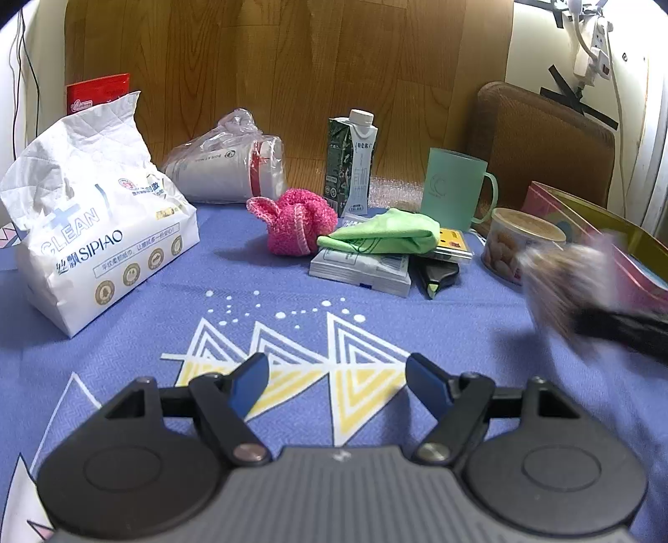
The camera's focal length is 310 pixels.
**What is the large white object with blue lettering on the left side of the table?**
It is a paper-like package with printed labels on its front.

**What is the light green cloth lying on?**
The cloth is lying on top of a white, flat package.

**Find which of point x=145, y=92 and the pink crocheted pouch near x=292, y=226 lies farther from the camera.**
Point x=145, y=92.

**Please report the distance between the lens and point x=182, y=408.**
83 mm.

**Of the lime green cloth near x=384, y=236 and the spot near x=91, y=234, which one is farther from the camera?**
The lime green cloth.

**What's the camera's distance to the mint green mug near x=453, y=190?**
364 mm.

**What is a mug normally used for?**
It is normally used for drinking beverages such as tea or coffee.

